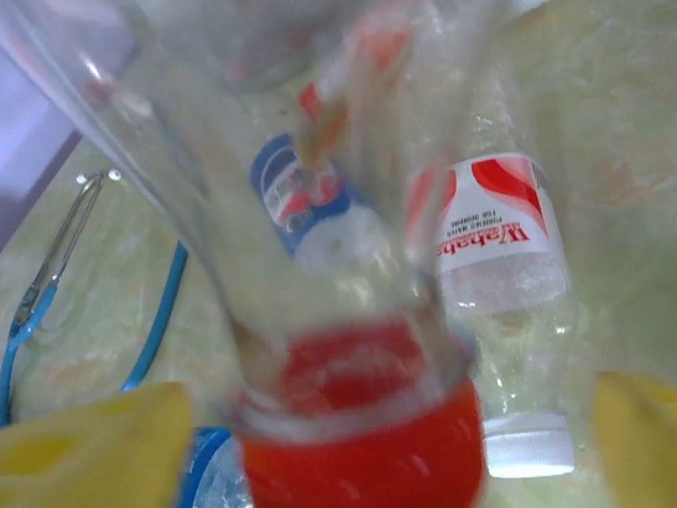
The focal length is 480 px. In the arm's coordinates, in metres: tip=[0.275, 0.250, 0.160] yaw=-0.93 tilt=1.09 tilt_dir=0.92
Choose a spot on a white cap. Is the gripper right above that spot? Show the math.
White cap: at (527, 444)
Where the gripper would land: (523, 456)
Offset right in the image ~ 0.002 m
Offset up in the image ~ 0.003 m
Image right, in the arm's axes = (cos(yaw), sin(yaw)) = (cos(-0.93), sin(-0.93)) = (0.598, -0.802)
Image up, in the arm's axes = (-sin(yaw), cos(yaw)) = (0.802, 0.598)
Move = offset right * image right + offset up * image up = 0.002 * (0.598, -0.802) + 0.003 * (0.802, 0.598) = (0.004, 0.000) m
New position = tip + move = (0.275, 0.250) + (0.004, 0.000) = (0.279, 0.250) m
Distance to move = sqrt(0.004**2 + 0.000**2) = 0.004 m
Lined up (within 0.02 m)? 0.004 < 0.02, so yes
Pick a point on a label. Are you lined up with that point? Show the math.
Label: at (496, 214)
Where the gripper would land: (523, 456)
Offset right in the image ~ 0.009 m (measured parallel to the ground, though from here the point appears left of the landing spot)
Offset up in the image ~ 0.084 m
Image right, in the arm's axes = (cos(yaw), sin(yaw)) = (cos(-0.93), sin(-0.93)) = (0.598, -0.802)
Image up, in the arm's axes = (-sin(yaw), cos(yaw)) = (0.802, 0.598)
Move = offset right * image right + offset up * image up = 0.009 * (0.598, -0.802) + 0.084 * (0.802, 0.598) = (0.073, 0.043) m
New position = tip + move = (0.275, 0.250) + (0.073, 0.043) = (0.348, 0.293) m
Distance to move = sqrt(0.073**2 + 0.043**2) = 0.085 m
Lined up (within 0.02 m)? 0.085 >= 0.02, so no
